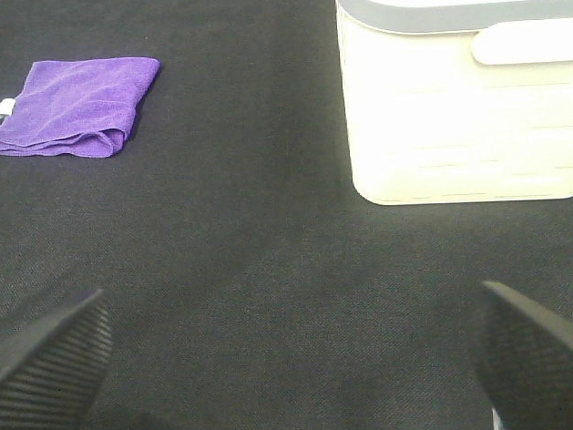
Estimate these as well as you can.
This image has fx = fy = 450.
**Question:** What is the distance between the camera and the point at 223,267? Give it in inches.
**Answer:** 15.7 inches

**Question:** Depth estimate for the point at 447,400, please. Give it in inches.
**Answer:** 12.5 inches

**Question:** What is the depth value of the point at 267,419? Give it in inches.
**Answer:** 12.6 inches

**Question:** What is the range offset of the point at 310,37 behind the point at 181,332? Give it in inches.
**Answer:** 9.9 inches

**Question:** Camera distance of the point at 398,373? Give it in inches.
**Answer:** 13.1 inches

